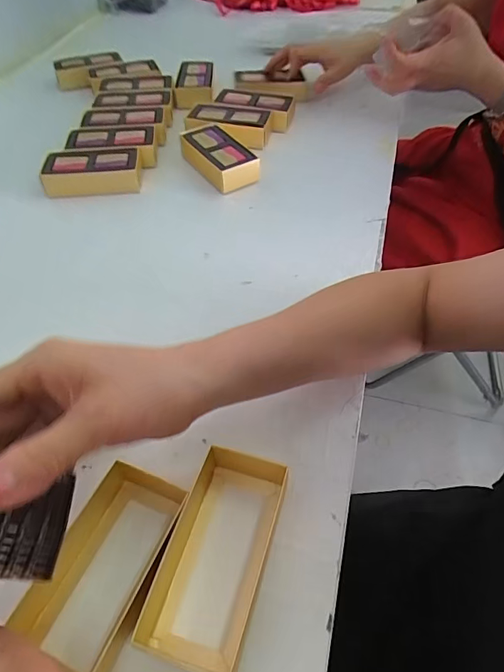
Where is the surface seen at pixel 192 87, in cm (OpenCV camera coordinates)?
(-8.8, -36.9, 64.6)

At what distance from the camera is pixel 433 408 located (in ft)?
3.754

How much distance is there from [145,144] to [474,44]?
0.425 m

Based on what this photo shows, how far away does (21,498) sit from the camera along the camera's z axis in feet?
0.600

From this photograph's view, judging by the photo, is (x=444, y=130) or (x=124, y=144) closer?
(x=124, y=144)

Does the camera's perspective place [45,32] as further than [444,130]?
No

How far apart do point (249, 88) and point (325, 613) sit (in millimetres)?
659

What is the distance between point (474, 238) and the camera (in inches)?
30.59

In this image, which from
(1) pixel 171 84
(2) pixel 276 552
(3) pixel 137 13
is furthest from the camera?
(3) pixel 137 13

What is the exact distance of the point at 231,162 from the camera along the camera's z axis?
1.717 feet

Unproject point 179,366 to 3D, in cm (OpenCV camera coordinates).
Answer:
(-3.7, 1.6, 22.6)

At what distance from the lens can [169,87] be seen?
656 millimetres

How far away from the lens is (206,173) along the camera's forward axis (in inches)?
21.77

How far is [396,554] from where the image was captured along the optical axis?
0.423 m

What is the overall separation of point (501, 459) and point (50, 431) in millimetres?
1164

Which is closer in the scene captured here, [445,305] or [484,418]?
[445,305]

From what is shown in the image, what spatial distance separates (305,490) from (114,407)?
0.532 ft

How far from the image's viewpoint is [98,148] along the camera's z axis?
541 millimetres

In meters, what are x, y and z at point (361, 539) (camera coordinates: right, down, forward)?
(0.111, 0.207, 0.446)

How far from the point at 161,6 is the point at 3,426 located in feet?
3.363

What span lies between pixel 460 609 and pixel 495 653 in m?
0.037

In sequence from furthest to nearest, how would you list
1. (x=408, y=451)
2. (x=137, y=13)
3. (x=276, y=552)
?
1. (x=408, y=451)
2. (x=137, y=13)
3. (x=276, y=552)

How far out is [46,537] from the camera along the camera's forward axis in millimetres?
192
